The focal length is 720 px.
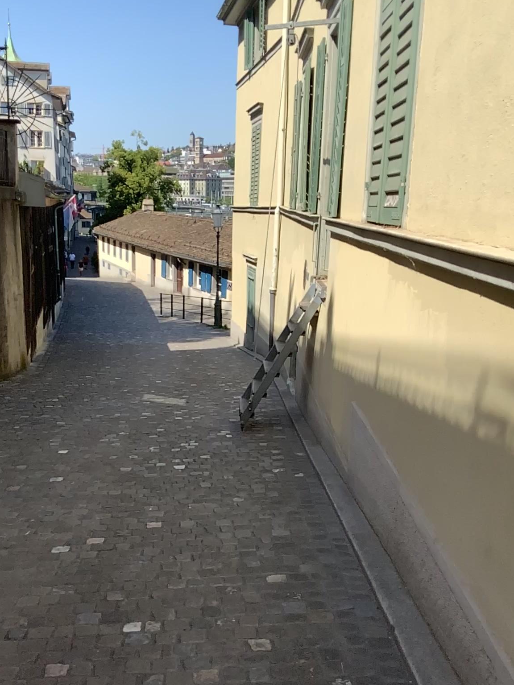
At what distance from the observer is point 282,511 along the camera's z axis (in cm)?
443

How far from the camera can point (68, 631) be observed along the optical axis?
2.87 metres

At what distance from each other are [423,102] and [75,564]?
9.09 ft

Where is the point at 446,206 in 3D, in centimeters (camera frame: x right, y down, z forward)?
(74, -53, 283)

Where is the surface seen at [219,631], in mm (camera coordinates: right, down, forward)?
(-152, 1170, 2853)

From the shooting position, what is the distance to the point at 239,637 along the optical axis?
9.19 feet

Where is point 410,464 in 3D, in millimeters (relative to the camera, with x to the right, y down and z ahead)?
(692, 552, 3248)

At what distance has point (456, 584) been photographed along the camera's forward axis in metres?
2.47

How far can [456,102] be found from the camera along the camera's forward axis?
2774 millimetres

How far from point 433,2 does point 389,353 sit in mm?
1612

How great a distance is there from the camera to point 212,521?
421 cm

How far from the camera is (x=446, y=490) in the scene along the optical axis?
2695 millimetres

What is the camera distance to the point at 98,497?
4.64 m

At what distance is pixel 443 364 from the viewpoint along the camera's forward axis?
283 centimetres

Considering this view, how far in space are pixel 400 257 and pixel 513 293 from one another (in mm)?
1404

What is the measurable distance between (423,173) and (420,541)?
62.7 inches
